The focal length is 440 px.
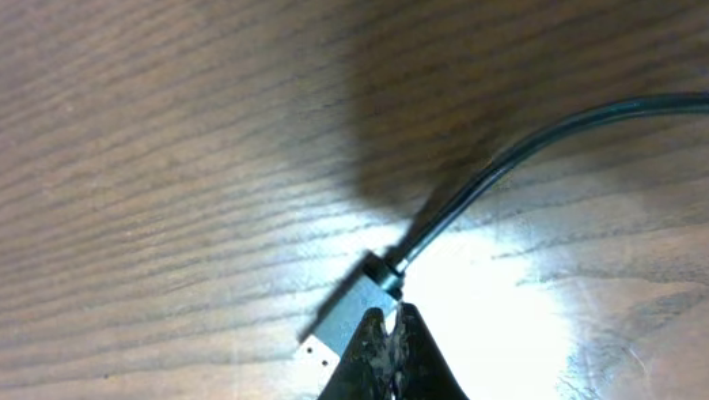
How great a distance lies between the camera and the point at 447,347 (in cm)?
13.1

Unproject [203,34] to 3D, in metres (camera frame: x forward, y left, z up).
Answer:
(0.119, 0.040, 0.044)

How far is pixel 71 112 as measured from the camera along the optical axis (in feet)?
0.44

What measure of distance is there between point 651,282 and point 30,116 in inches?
7.28

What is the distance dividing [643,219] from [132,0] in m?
0.15

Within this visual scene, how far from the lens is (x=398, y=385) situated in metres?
0.07

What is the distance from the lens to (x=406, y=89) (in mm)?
112

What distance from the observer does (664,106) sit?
0.10 metres

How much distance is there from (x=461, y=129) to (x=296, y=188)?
48 millimetres

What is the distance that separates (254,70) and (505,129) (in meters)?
0.07

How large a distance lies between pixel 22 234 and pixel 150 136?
0.06 metres

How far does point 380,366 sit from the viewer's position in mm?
72

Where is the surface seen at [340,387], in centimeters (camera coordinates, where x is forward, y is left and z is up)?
(6.6, 0.2, -2.8)

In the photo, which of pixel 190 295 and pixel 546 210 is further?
pixel 190 295

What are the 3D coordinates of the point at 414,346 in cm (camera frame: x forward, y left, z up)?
(7.8, -1.1, -2.6)

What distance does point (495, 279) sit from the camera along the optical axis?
0.12 m

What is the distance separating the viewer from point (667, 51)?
3.80 inches

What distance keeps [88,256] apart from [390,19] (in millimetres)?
122

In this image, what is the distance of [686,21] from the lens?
9.4 centimetres

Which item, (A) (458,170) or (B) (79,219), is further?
(B) (79,219)

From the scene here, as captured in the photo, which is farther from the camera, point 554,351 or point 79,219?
point 79,219
